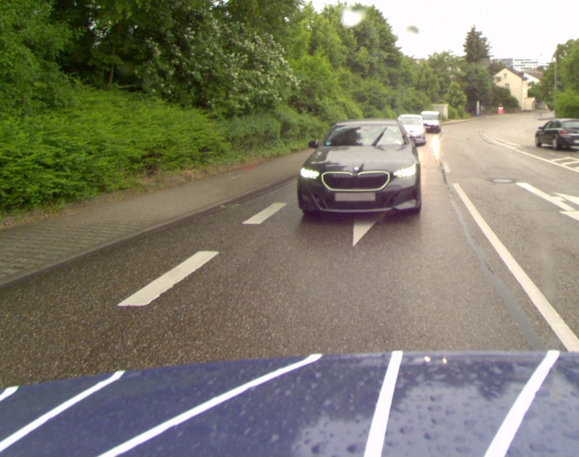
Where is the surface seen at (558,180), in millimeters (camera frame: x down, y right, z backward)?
(-1026, 6581, -10237)

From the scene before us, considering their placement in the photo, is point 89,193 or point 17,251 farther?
point 89,193

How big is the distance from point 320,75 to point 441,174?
13838mm

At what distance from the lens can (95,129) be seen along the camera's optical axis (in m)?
9.12

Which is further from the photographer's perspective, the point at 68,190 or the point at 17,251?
the point at 68,190

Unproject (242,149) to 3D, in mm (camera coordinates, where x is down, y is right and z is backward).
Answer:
(-2302, -1248, -13789)

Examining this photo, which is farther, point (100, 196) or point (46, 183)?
point (100, 196)

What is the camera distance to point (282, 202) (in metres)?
9.42

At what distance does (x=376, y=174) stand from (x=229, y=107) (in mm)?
7618

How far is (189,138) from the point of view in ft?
36.7

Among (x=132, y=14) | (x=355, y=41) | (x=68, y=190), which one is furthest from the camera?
(x=355, y=41)

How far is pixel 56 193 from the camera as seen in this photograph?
25.3ft

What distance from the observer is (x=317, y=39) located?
37113 mm

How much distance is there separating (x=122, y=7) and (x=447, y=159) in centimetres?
1122

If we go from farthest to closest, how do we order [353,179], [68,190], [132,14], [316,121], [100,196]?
1. [316,121]
2. [132,14]
3. [100,196]
4. [68,190]
5. [353,179]

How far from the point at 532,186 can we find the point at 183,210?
7.30m

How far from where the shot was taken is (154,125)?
10.6 meters

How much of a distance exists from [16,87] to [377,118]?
28.8 meters

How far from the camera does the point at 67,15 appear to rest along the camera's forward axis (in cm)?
1155

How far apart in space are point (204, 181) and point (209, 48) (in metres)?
4.57

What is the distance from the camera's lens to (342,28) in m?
43.9

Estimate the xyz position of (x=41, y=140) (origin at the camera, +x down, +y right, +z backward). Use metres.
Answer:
(-1.39, -3.51, -7.70)

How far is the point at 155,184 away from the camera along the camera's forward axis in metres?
10.1
